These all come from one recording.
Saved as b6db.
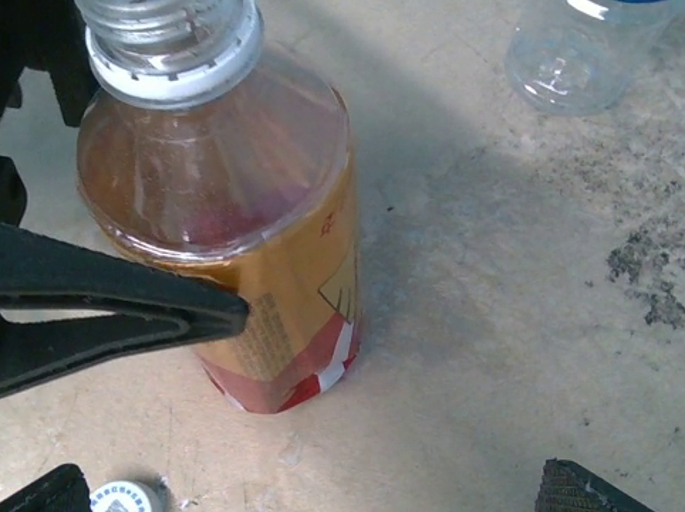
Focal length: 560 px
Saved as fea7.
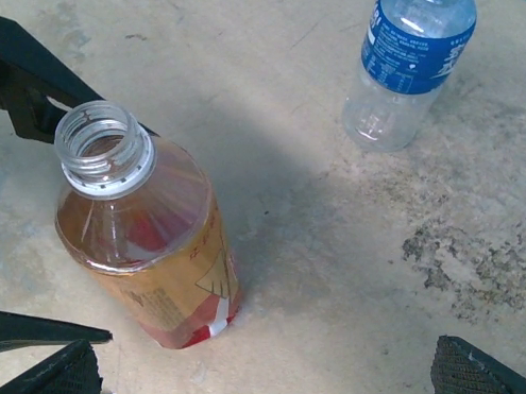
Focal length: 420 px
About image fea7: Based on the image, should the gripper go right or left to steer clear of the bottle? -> left
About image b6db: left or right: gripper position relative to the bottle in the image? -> right
